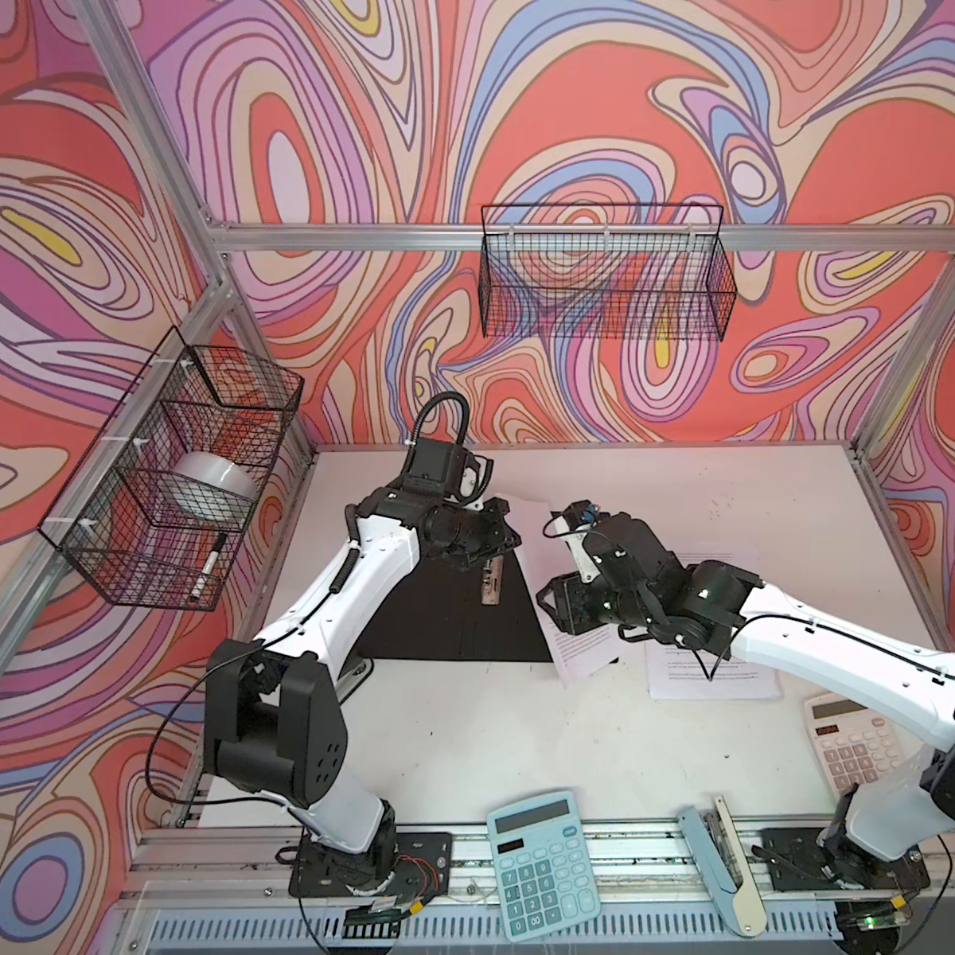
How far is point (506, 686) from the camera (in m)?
0.900
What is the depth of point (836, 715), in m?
0.847
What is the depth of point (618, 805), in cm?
79.7
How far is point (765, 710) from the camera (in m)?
0.877
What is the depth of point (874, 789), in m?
0.621
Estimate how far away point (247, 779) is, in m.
0.457
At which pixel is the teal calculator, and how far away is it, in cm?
(541, 858), 73.3 cm
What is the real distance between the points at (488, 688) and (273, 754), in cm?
48.8
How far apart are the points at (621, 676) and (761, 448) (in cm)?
62.7
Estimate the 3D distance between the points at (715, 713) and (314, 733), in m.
0.620
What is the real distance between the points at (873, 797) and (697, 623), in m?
0.297
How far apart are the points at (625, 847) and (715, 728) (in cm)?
20.8
